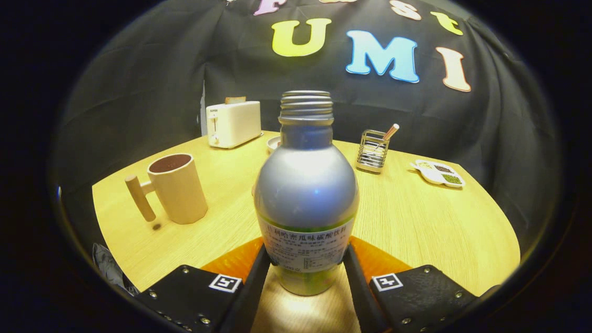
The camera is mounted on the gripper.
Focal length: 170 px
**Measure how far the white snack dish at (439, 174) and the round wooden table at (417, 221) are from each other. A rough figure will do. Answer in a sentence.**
The distance from the white snack dish at (439, 174) to the round wooden table at (417, 221) is 27 centimeters.

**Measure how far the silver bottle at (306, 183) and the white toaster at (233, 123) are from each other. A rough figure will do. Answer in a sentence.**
The distance from the silver bottle at (306, 183) to the white toaster at (233, 123) is 54 centimeters.

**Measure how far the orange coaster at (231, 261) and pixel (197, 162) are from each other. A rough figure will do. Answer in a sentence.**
The distance from the orange coaster at (231, 261) to pixel (197, 162) is 44 centimeters.

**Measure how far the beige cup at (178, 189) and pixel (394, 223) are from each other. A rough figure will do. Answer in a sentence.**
The distance from the beige cup at (178, 189) to pixel (394, 223) is 32 centimeters.

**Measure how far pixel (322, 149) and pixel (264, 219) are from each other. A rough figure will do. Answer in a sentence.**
The distance from pixel (322, 149) to pixel (264, 219) is 5 centimeters.

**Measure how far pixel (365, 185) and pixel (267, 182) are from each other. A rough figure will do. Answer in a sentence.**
The distance from pixel (365, 185) to pixel (267, 182) is 30 centimeters.

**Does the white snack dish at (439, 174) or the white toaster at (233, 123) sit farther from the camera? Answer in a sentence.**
Of the two, the white snack dish at (439, 174) and the white toaster at (233, 123), the farther is the white toaster.

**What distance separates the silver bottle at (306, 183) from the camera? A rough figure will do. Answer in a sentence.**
In this image, the depth of the silver bottle at (306, 183) is roughly 8 centimeters.

